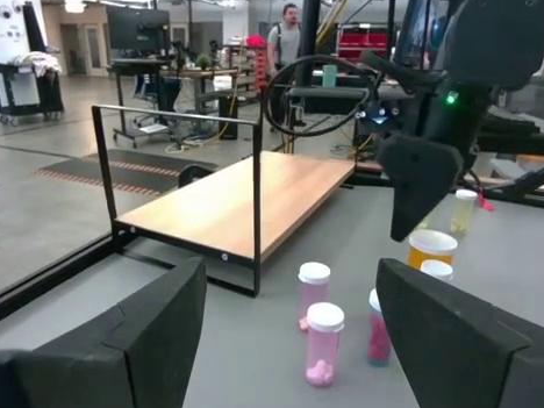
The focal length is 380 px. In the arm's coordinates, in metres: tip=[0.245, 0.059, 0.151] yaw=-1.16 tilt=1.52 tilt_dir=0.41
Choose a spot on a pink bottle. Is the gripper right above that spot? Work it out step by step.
Pink bottle: at (323, 313)
Spot straight below the gripper: below the image
Error right in the image: about 0.038 m
Error up in the image: about 0.133 m
Image right, in the arm's axes = (cos(yaw), sin(yaw)) = (cos(-1.16), sin(-1.16)) = (0.399, -0.917)
Image up, in the arm's axes = (-sin(yaw), cos(yaw)) = (0.917, 0.399)
Move = error right * image right + error up * image up = 0.038 * (0.399, -0.917) + 0.133 * (0.917, 0.399) = (0.137, 0.018) m
Target = tip + move = (0.245, 0.059) + (0.137, 0.018) = (0.382, 0.077) m
Distance to move = sqrt(0.137^2 + 0.018^2) = 0.138 m
Lined up (within 0.02 m)? 0.138 >= 0.02, so no
